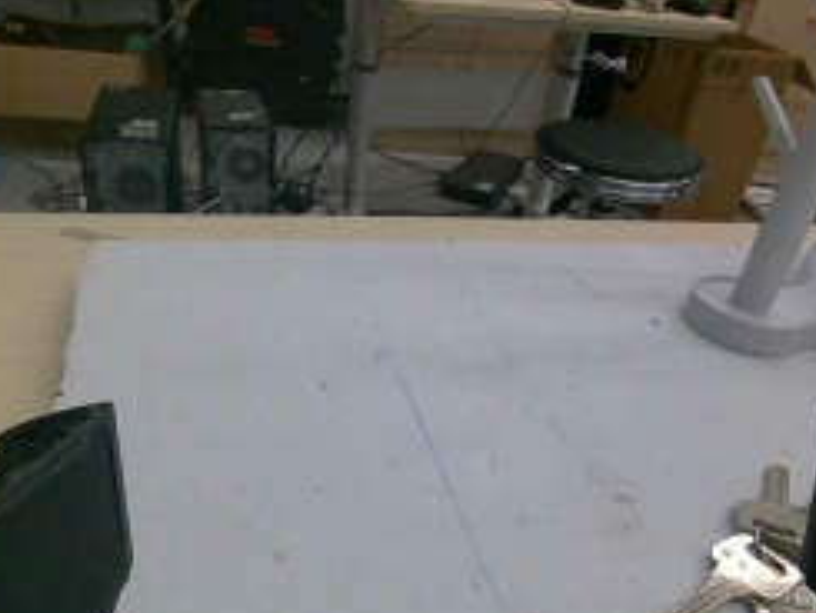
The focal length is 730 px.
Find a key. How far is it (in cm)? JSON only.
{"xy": [744, 578], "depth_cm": 22.8}
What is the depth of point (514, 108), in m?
1.94
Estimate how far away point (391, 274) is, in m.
0.37
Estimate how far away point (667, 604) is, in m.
0.22
